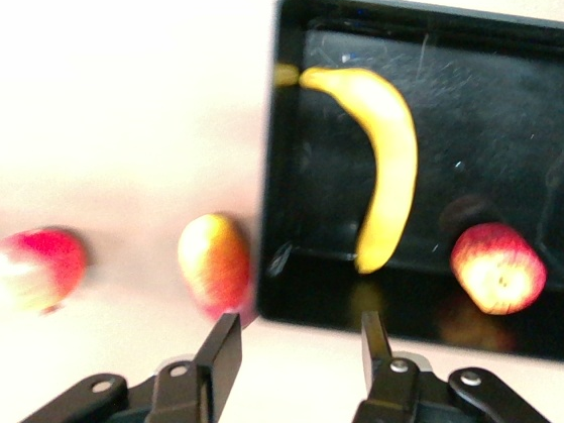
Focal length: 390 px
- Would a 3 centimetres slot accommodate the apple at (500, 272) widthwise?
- no
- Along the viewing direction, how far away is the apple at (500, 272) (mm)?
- The apple at (500, 272) lies at roughly 322 millimetres from the camera.
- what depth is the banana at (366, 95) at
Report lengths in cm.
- From the viewpoint of this photo, the banana at (366, 95) is 31.3 centimetres away.
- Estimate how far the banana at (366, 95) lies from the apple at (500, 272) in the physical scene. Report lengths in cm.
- The banana at (366, 95) lies at a distance from the apple at (500, 272) of about 18.2 centimetres.
